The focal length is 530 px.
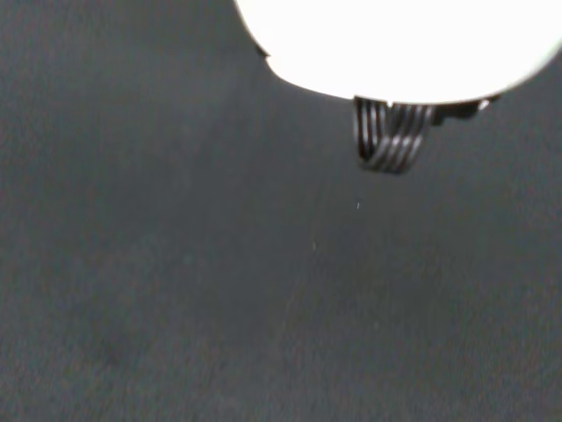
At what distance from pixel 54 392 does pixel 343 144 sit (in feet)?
0.582

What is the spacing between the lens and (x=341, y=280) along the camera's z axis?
0.242 meters

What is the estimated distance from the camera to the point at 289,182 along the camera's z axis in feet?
0.848

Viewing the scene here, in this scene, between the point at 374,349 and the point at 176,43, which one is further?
the point at 176,43

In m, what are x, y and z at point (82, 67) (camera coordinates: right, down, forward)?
(-0.109, -0.079, 0.295)

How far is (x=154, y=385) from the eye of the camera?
242 millimetres

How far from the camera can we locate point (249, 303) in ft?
0.804

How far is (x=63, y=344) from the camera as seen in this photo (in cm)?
25.4

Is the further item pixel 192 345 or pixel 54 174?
pixel 54 174

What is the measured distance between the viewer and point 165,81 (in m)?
0.284

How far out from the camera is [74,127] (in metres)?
0.285

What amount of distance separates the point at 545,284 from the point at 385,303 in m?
0.067

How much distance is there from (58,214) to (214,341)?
0.105 meters

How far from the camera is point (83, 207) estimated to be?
0.271 metres

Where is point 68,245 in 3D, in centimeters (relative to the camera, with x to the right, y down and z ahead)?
(-10.6, 1.7, 26.7)

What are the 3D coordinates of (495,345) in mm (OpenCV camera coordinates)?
(88, 55, 225)

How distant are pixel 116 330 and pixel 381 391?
12.3 centimetres

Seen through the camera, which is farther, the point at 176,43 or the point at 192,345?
the point at 176,43

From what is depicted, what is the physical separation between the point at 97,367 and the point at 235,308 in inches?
2.72

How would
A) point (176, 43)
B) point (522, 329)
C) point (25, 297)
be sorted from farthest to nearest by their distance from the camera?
1. point (176, 43)
2. point (25, 297)
3. point (522, 329)

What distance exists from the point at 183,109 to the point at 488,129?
15.0 centimetres

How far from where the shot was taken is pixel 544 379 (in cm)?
21.8

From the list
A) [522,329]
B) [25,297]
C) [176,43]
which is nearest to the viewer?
[522,329]
